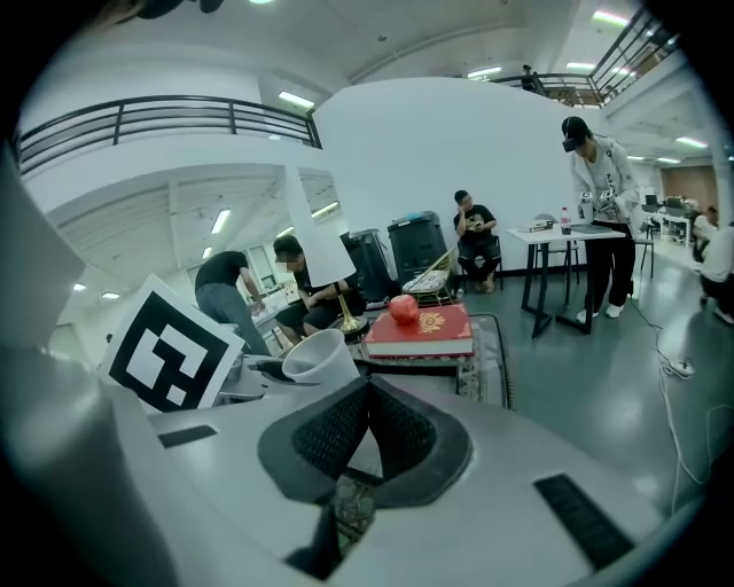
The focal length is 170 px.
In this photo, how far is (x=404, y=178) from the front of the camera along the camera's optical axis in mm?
2174

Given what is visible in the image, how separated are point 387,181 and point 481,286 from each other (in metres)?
1.95

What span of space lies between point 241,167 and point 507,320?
3362 mm

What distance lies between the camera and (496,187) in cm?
167.1

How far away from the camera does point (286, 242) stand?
3.751ft

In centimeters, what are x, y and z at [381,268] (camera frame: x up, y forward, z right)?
(33.6, 235.1, 18.6)

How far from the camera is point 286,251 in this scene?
1.15 metres

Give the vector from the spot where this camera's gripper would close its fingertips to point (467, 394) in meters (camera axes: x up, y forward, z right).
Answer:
(-0.136, 0.163, 0.192)

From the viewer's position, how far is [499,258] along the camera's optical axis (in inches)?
62.42

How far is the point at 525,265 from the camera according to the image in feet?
5.96

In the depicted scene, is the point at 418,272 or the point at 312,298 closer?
the point at 312,298

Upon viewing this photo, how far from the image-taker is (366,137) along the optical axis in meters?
2.14

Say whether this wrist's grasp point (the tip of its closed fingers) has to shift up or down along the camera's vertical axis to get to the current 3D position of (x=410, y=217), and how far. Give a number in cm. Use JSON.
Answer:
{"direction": "up", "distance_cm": 85.3}

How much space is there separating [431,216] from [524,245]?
1.37 m

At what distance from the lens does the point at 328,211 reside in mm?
4213

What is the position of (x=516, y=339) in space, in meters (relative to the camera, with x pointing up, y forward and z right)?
(-0.358, 1.067, 1.141)

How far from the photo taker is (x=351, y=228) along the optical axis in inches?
114.83

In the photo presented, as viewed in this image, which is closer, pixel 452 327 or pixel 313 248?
pixel 452 327

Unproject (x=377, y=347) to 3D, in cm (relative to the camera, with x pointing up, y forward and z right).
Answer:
(-14.5, 44.7, 2.7)

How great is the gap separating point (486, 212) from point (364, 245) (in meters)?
1.60

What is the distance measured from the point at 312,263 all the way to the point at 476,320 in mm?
529

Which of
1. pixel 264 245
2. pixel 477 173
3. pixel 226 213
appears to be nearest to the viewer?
pixel 477 173

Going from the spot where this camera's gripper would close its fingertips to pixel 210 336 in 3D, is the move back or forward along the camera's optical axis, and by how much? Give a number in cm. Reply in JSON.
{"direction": "back", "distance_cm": 3.7}

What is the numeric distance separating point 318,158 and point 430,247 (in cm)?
245.8

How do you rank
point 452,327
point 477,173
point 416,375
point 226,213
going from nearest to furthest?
point 416,375, point 452,327, point 477,173, point 226,213

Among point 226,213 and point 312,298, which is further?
point 226,213

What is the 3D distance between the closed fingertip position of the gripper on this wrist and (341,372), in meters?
0.04
